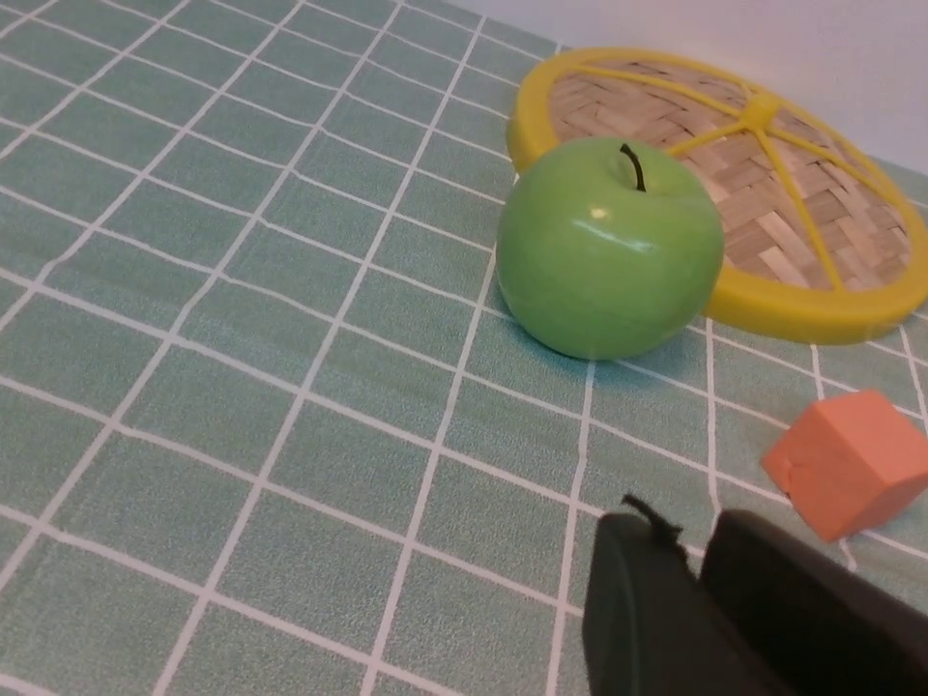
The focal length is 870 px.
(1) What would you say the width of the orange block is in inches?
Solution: That'd be about 1.9in.
